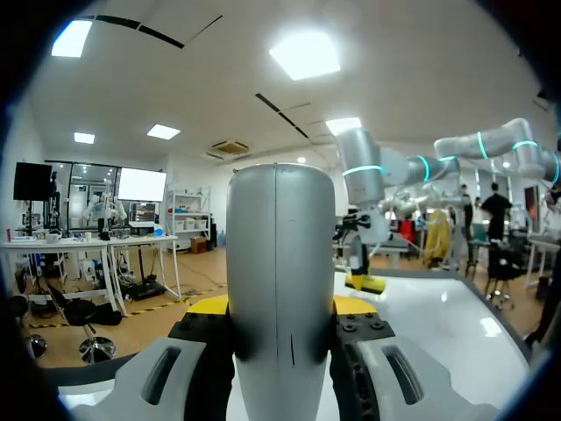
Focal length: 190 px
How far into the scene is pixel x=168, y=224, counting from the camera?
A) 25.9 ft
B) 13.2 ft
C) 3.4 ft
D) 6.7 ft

B)

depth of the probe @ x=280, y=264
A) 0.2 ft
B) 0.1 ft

A)

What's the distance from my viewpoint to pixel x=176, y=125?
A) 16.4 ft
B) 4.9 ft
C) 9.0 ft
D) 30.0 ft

C)

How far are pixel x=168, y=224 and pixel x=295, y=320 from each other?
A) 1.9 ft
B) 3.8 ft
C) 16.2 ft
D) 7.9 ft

C)

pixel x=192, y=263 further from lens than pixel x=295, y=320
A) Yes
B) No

A)

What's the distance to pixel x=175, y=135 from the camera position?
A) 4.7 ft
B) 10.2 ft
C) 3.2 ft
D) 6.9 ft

B)

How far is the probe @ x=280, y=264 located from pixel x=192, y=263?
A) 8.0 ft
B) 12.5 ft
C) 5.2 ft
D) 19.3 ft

B)

